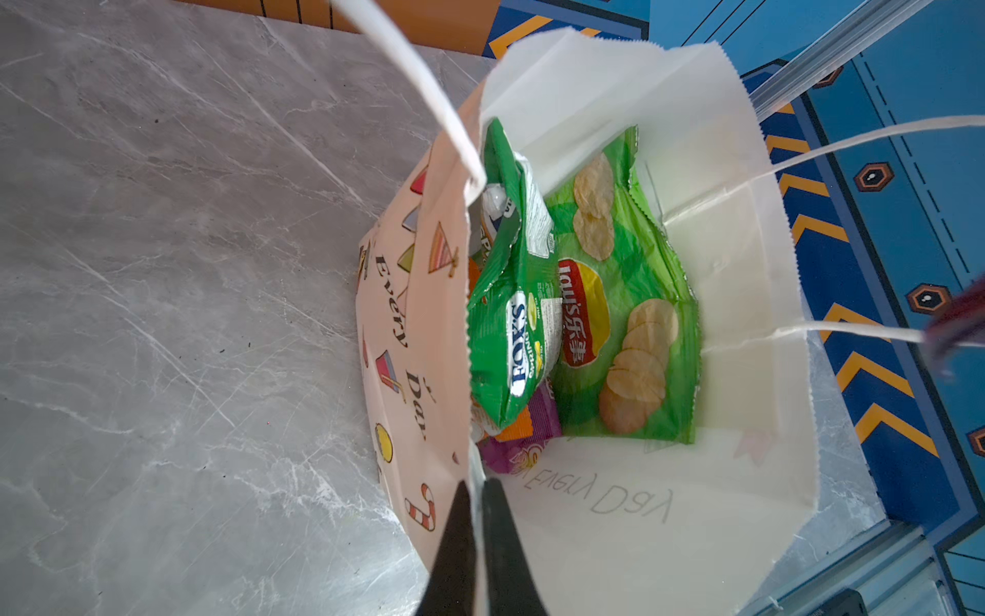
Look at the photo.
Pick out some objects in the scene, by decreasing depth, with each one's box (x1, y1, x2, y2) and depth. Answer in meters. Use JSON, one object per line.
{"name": "green snack bag", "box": [546, 127, 700, 443], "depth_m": 0.222}
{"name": "green snack bag", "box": [467, 120, 561, 428], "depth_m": 0.150}

